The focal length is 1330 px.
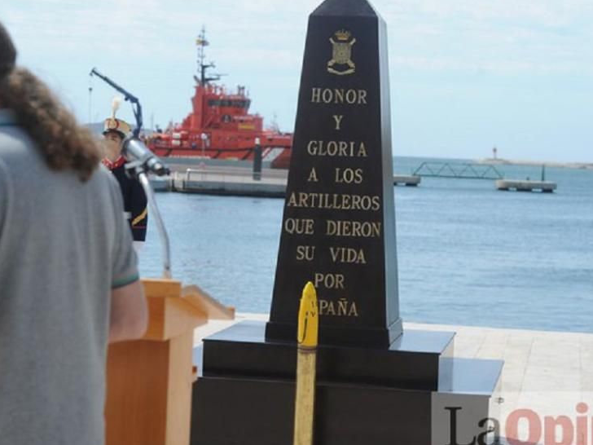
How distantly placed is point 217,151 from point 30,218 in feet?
253

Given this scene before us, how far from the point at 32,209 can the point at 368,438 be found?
400cm

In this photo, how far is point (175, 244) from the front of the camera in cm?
4391

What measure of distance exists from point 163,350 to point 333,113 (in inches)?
115

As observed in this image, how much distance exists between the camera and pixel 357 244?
625 centimetres

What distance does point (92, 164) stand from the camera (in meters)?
2.37

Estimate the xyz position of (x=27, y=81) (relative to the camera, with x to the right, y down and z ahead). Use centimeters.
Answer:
(-48, -25, 237)

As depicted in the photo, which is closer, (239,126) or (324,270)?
(324,270)

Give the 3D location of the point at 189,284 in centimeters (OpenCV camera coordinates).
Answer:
(-28, 16, 343)

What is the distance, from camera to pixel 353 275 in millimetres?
6247

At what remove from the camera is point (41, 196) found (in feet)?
7.43

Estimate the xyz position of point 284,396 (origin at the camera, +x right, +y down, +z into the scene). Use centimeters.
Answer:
(-5, 80, 614)

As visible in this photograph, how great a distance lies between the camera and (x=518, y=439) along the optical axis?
683cm

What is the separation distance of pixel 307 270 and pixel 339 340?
14.3 inches

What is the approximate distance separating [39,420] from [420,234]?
53066 mm

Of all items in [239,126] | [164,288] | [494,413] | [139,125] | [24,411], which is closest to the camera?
[24,411]

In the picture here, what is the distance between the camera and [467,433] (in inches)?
232

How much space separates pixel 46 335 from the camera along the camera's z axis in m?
2.30

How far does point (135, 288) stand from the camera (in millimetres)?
2576

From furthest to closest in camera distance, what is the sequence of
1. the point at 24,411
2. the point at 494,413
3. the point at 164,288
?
the point at 494,413, the point at 164,288, the point at 24,411

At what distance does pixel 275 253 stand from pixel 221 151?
37.1 meters

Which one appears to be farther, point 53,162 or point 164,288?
point 164,288
